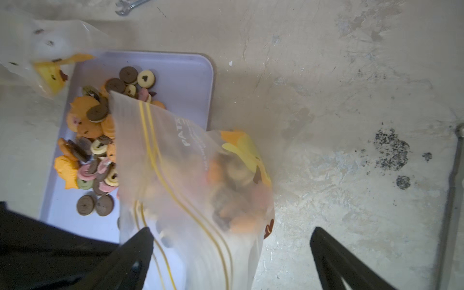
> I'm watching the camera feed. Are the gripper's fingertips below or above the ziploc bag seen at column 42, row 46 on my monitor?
below
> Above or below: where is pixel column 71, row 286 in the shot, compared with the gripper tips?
below
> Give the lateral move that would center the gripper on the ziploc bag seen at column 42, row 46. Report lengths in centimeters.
left by 24.3
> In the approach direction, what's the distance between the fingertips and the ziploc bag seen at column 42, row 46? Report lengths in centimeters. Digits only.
17.3
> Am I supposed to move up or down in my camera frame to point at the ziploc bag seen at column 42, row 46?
up
